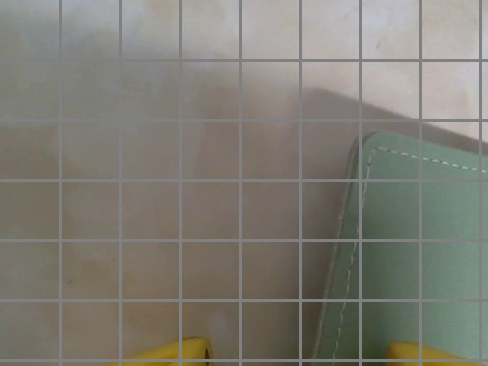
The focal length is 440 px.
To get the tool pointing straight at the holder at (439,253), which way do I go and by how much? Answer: right 31 millimetres, up 19 millimetres
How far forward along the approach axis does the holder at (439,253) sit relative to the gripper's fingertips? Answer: approximately 14 millimetres
